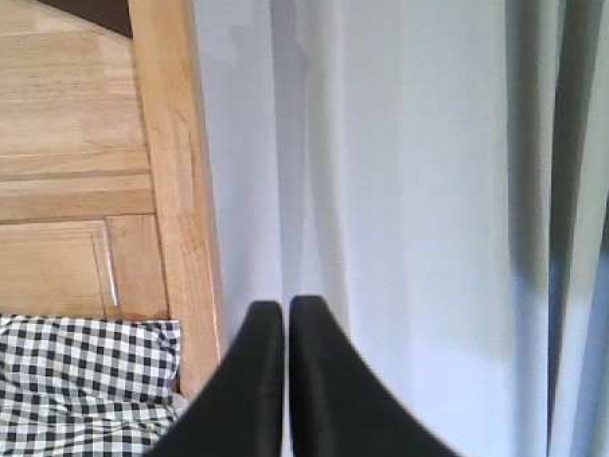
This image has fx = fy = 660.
(1) Point [378, 12] — depth in mm? Leave out the unit.
Solution: 826
(2) Give the depth of point [503, 131] relative to the camera. (in mm) Leave out the unit.
Solution: 880
(3) From where this photo was taken, how far away is point [524, 268] in mm? Leave out the unit.
Solution: 1050
(4) How far apart are point [112, 195] and point [496, 172] in real space, point to point in mm? Leave out the unit.
Solution: 501
(5) Camera-to-point [496, 172] range in mm? Leave out the unit.
Solution: 898
(6) quick check: point [112, 195] or point [304, 286] closer to cam?
Solution: point [112, 195]
(7) distance from camera to point [176, 379] in mm? Leave out the unit.
Solution: 899
(8) how far away is point [176, 379] from point [503, 131]
(in mm) Leave out the unit.
Solution: 541
